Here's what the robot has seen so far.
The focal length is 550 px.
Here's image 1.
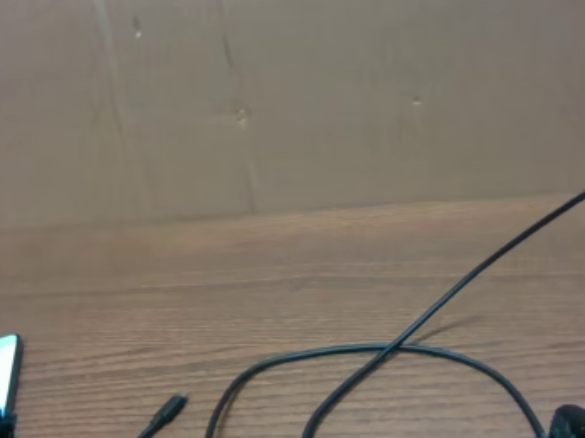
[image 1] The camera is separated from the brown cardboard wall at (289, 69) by 0.59 m.
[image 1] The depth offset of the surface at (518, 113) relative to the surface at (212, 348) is 0.14 m.
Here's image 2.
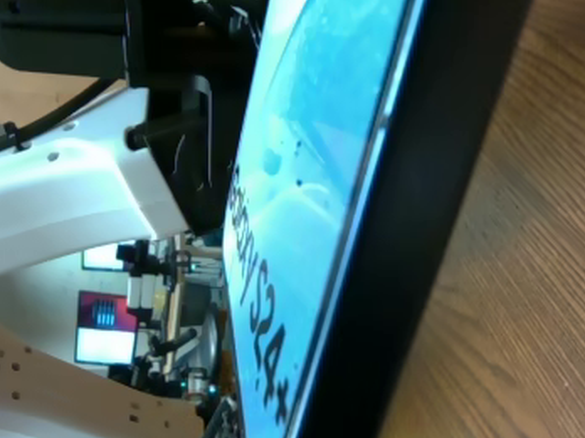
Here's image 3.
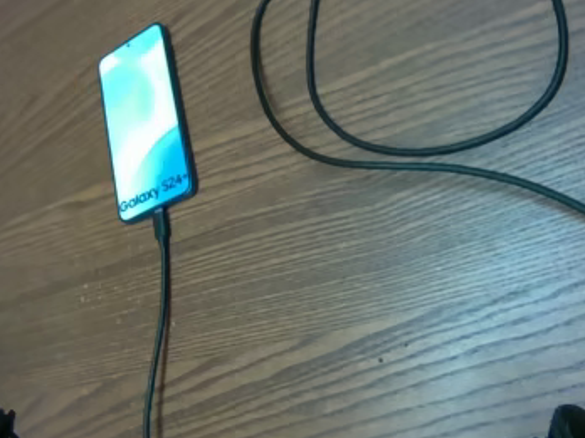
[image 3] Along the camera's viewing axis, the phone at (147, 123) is 0.44 m out.
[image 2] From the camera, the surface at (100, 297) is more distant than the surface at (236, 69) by 3.48 m.
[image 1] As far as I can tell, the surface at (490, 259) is 0.47 m from the camera.
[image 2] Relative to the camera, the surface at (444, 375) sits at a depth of 0.38 m.
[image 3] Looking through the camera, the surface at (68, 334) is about 0.45 m away.
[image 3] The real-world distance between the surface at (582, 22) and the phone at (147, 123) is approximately 0.31 m.
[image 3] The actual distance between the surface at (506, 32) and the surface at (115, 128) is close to 0.31 m.
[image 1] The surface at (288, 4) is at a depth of 0.56 m.
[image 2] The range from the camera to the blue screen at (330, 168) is 0.05 m.
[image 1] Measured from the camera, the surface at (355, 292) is 0.47 m away.
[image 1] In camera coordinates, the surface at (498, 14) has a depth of 0.53 m.
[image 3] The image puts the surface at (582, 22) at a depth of 0.31 m.
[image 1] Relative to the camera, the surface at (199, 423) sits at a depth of 0.35 m.
